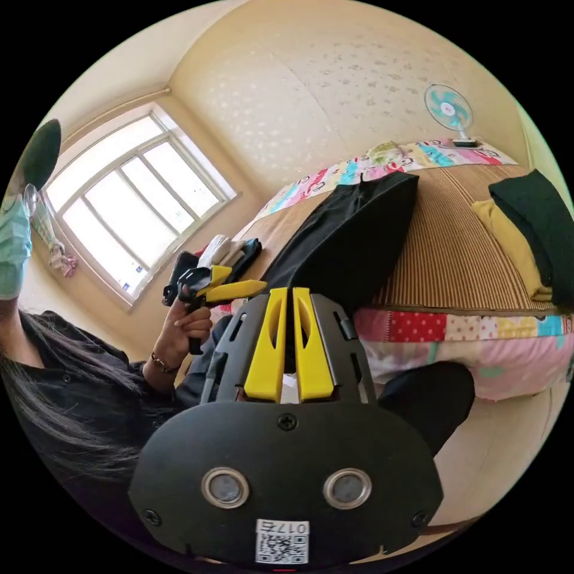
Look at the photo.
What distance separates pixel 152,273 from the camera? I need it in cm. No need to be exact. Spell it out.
one hundred seventeen centimetres
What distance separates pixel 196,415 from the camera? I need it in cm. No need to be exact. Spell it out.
four centimetres
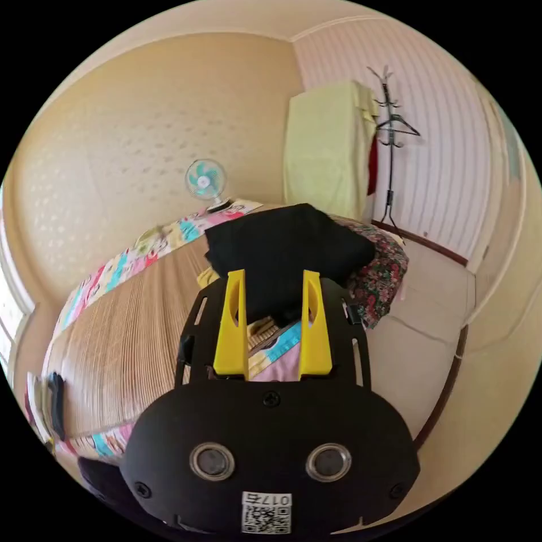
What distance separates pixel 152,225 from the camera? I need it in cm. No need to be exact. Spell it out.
one hundred nine centimetres
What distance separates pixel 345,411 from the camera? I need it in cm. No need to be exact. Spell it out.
four centimetres
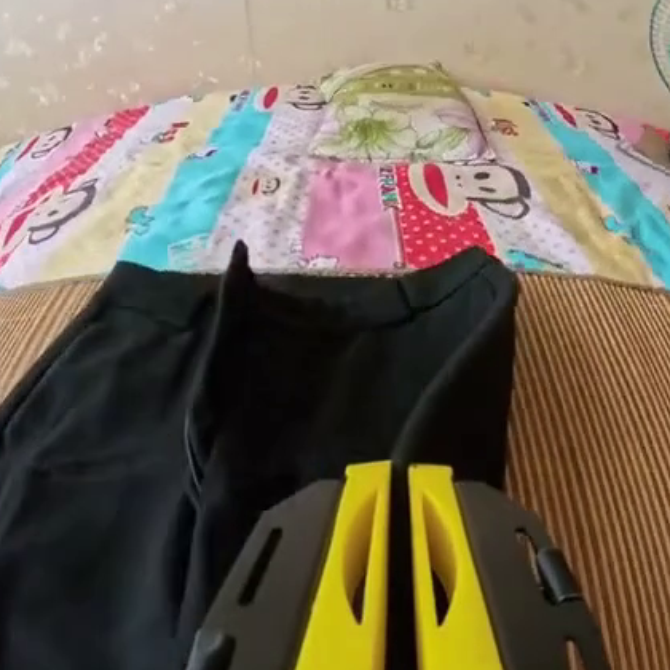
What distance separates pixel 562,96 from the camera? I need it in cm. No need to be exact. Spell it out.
seventy-nine centimetres
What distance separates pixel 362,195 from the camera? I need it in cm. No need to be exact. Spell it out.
forty-nine centimetres
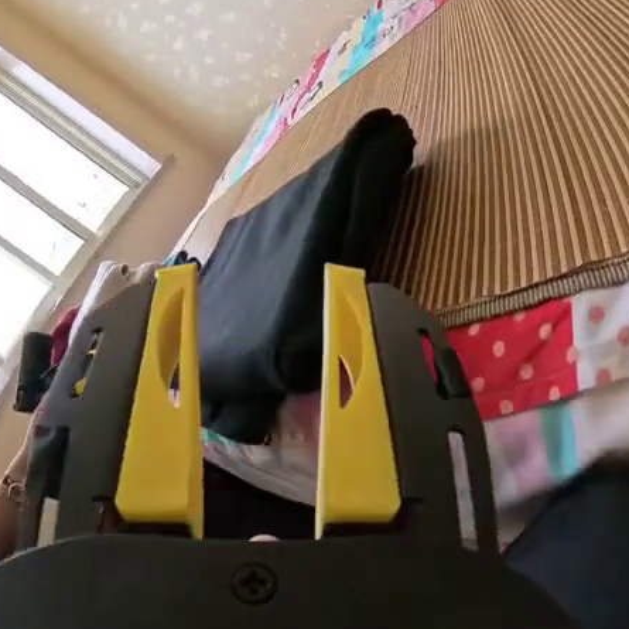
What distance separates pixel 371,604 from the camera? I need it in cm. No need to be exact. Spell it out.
five centimetres
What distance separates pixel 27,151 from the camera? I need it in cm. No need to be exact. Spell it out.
one hundred forty-one centimetres
